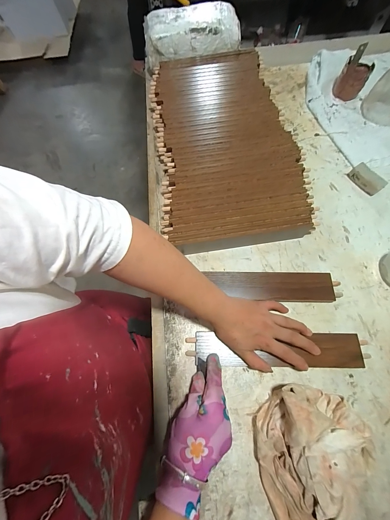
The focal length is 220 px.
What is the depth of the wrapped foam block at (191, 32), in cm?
57.9
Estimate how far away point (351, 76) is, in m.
0.523
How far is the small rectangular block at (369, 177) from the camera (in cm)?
46.6
